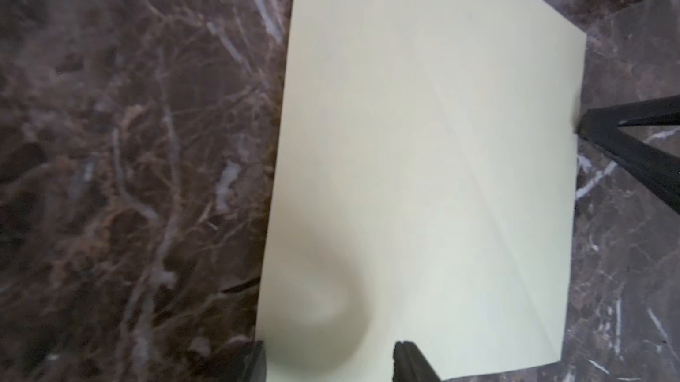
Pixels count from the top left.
1. Along the gripper's axis, how far is the pale cream-yellow paper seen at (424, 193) ahead of the jaws (centimeters)? Number only.
5
2. Check whether the end effector's approach axis comes within 2.2 cm of the pale cream-yellow paper. (yes/no)
No.
